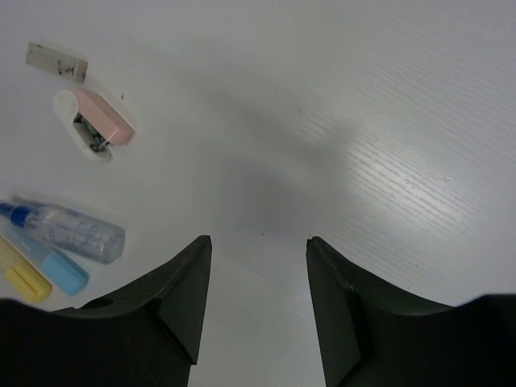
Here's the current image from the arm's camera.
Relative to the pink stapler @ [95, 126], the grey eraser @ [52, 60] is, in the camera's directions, 5.0 cm to the left, 6.5 cm up and 2.0 cm forward.
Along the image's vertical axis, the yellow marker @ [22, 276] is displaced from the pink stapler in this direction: down.
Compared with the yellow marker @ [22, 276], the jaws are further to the right in the image.
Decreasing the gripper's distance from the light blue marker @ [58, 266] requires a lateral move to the left.
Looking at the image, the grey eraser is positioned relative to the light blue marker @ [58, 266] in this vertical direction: up.
